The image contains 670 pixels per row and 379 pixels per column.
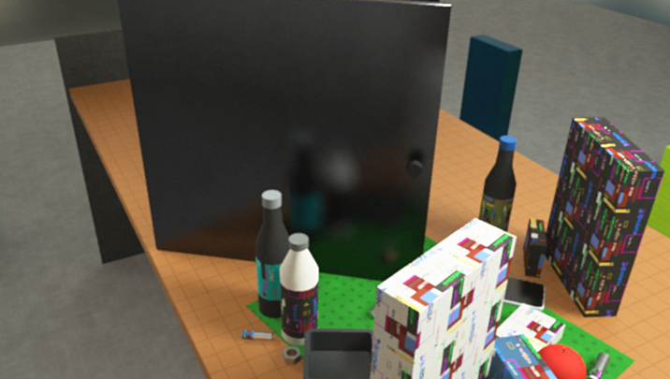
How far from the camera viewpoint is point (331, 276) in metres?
1.168

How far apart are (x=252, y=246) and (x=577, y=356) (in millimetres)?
595

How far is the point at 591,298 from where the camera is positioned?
106.6 centimetres

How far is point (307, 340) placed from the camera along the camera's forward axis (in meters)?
0.959

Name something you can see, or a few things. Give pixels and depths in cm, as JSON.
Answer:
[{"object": "box", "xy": [600, 214], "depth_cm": 102.3}, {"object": "bottle", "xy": [270, 255], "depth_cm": 99.6}, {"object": "tray", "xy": [337, 363], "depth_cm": 97.5}]

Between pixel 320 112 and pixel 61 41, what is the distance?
4.152 ft

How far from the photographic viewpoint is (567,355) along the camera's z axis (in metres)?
0.912

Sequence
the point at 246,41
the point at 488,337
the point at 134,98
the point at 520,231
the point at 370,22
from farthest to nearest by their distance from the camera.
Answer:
1. the point at 520,231
2. the point at 134,98
3. the point at 246,41
4. the point at 370,22
5. the point at 488,337

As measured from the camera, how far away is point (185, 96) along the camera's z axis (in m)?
1.046

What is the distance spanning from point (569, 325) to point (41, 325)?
1703 millimetres

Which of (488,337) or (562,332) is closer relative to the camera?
(488,337)

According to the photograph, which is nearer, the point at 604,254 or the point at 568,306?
the point at 604,254

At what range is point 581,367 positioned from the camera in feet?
2.977

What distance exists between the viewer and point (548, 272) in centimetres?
119.6

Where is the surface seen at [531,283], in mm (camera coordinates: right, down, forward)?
(363, 173, 1153)

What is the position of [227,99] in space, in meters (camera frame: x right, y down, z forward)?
(-0.181, -0.151, 1.036)

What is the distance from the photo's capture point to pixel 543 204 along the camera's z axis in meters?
1.413

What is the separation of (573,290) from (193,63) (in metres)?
0.777
